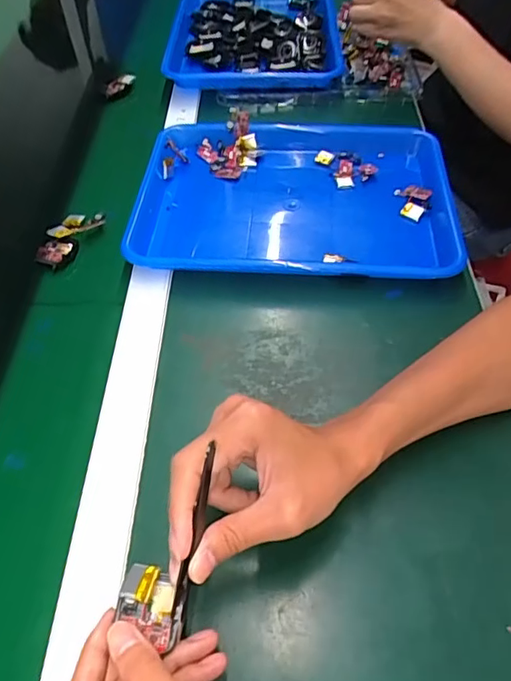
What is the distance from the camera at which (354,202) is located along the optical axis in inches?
23.45

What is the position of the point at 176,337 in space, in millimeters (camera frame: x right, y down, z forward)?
(-73, -3, 482)

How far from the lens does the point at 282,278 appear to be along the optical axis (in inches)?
20.68

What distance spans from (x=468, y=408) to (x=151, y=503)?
0.797 ft

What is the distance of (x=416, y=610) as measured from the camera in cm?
33.2

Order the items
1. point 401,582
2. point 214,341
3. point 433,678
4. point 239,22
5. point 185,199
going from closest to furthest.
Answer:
point 433,678 < point 401,582 < point 214,341 < point 185,199 < point 239,22

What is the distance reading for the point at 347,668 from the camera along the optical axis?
315mm

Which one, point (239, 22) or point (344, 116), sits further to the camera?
point (239, 22)

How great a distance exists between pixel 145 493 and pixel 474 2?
31.60 inches

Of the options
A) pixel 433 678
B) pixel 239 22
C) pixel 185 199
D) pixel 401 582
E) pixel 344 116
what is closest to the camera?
pixel 433 678

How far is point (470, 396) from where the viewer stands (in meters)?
0.382

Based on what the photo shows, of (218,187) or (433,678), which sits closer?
(433,678)

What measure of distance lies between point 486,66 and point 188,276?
0.469 metres

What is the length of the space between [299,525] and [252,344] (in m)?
0.207

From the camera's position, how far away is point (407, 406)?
35.0 centimetres

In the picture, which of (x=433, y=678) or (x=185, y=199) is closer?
(x=433, y=678)

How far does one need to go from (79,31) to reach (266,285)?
4.700 feet

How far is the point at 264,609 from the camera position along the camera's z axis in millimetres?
340

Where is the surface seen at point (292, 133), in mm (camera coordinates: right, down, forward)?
(45, -252, 643)

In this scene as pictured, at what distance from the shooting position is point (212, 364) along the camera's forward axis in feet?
1.514

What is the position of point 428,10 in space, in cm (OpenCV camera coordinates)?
(20.2, -38.6, 62.3)

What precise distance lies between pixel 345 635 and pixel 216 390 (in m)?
0.206

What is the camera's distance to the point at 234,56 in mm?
754
